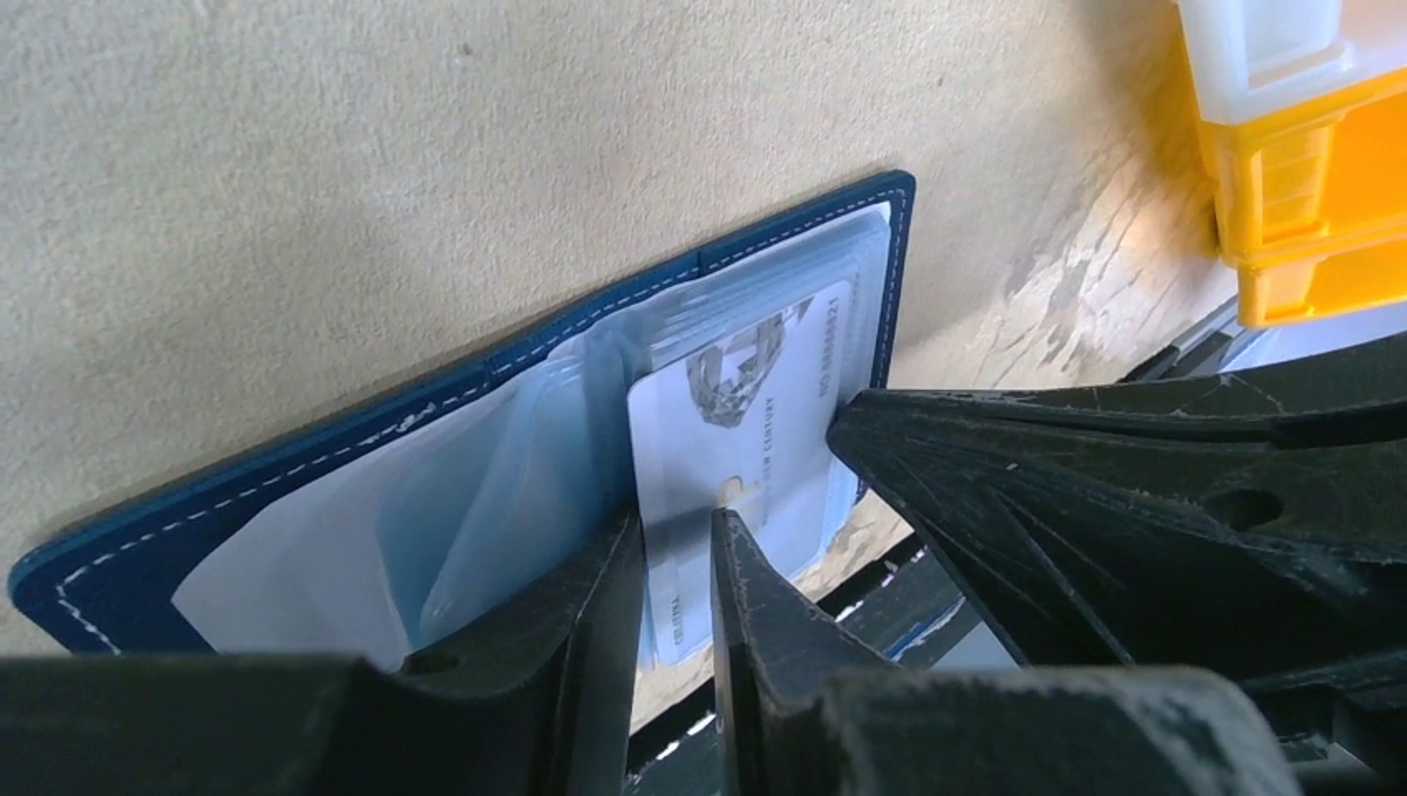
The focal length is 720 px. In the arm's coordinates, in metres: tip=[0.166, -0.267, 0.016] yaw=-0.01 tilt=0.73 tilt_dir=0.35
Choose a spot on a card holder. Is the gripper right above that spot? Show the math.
Card holder: at (477, 465)
Where the gripper would land: (676, 521)
Gap right in the picture: about -0.036 m
Gap up in the picture: about 0.031 m
Picture right, in the arm's axes = (cos(yaw), sin(yaw)) = (cos(-0.01), sin(-0.01)) = (1.000, -0.010)
Picture up, in the arm's axes = (-sin(yaw), cos(yaw)) = (0.010, 1.000)
Move = gap right * picture right + gap up * picture up = -0.036 * (1.000, -0.010) + 0.031 * (0.010, 1.000) = (-0.036, 0.031) m
New position = tip + move = (0.166, -0.267) + (-0.036, 0.031) = (0.130, -0.236) m
Length of the move = sqrt((-0.036)^2 + 0.031^2) = 0.048 m
Lined up (within 0.02 m)? 0.048 >= 0.02, so no
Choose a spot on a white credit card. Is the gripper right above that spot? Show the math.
White credit card: at (735, 405)
Where the gripper would land: (676, 521)
Gap right in the picture: about 0.016 m
Gap up in the picture: about 0.023 m
Picture right, in the arm's axes = (cos(yaw), sin(yaw)) = (cos(-0.01), sin(-0.01)) = (1.000, -0.010)
Picture up, in the arm's axes = (-sin(yaw), cos(yaw)) = (0.010, 1.000)
Move = gap right * picture right + gap up * picture up = 0.016 * (1.000, -0.010) + 0.023 * (0.010, 1.000) = (0.016, 0.023) m
New position = tip + move = (0.166, -0.267) + (0.016, 0.023) = (0.182, -0.244) m
Length of the move = sqrt(0.016^2 + 0.023^2) = 0.028 m
Lined up (within 0.02 m)? 0.028 >= 0.02, so no
